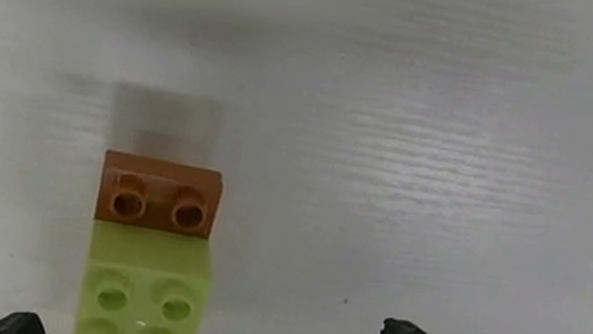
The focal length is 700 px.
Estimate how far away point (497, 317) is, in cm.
25.3
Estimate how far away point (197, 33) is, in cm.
18.8
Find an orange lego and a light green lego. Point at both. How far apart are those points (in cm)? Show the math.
Orange lego: at (145, 192), depth ≈ 18.1 cm
Light green lego: at (145, 292), depth ≈ 17.6 cm
Offset across the image ≈ 2.5 cm
Depth offset = 18.1 - 17.6 = 0.5 cm
Straight-line distance = √(offset across the image² + depth offset²) = √(2.5² + 0.5²) = 2.5 cm
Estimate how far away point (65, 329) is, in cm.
24.2
